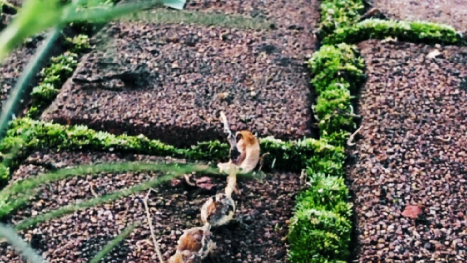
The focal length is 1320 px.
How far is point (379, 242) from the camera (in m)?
0.412
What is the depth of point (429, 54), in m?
0.533
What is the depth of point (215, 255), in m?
0.405
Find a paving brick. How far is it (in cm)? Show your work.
Pixel: (202, 63)
Edges: (49, 108), (315, 30)
Span in pixels = √((315 - 49)² + (108 - 30)²) = 277 px
True span ≈ 10.7 cm
Depth = focal length × true span / span in pixels = 1320 × 10.7 / 277 = 51.0 cm
